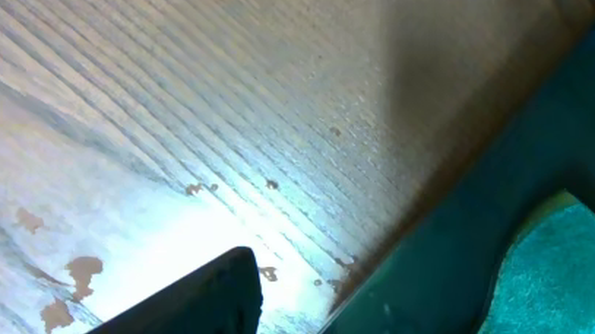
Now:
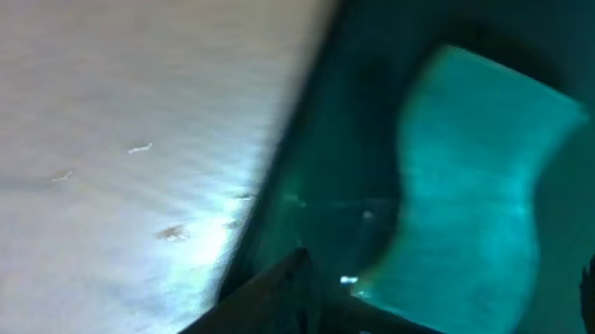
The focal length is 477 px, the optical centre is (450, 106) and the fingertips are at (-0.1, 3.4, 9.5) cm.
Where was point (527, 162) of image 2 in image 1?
out of view
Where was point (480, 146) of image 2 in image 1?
[566, 291]
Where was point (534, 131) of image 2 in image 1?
out of view
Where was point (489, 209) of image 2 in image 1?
out of view
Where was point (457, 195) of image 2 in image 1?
[533, 329]
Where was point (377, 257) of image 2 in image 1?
out of view
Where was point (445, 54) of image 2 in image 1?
[561, 197]
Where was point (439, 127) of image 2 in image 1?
[537, 260]
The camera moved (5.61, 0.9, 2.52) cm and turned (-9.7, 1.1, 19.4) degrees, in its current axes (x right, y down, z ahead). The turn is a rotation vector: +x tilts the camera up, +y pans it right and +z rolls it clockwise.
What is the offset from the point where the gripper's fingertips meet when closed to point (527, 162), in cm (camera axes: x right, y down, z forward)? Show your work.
In image 1: out of view, so can't triangulate
Estimated depth: about 21.1 cm
Right of the camera = (x - centre x) * depth / focal length = (527 - 450) * 21.1 / 477 = 3.4 cm
Down from the camera = (y - centre y) * depth / focal length = (162 - 106) * 21.1 / 477 = 2.5 cm
Offset = (right, down, depth) - fingertips = (3.4, 2.5, 21.1) - (-0.1, 3.4, 9.5) = (3.5, -0.9, 11.6) cm
Is that point where the fingertips would close? no
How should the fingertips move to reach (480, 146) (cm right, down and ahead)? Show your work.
In image 1: (566, 291)
Lens distortion: small
Without the rotation = (566, 291) rotated by (9.7, -1.1, -19.4) degrees = (591, 159)
Disparity in x = 591 - 480 = 111 px
Pixels from centre = 591 - 450 = 141 px
Depth = (focal length * move right - pixels from centre * move ahead) / disparity = (477 * 5.61 - 141 * 2.52) / 111 = (2675.97 - 355.32) / 111 = 2320.65 / 111 = 20.9 cm
Right of the camera = (x - centre x) * depth / focal length = (480 - 450) * 20.9 / 477 = 1.3 cm
Down from the camera = (y - centre y) * depth / focal length = (146 - 106) * 20.9 / 477 = 1.8 cm
Offset = (right, down, depth) - fingertips = (1.3, 1.8, 20.9) - (-0.1, 3.4, 9.5) = (1.4, -1.6, 11.4) cm
Is that point where the fingertips would close? no
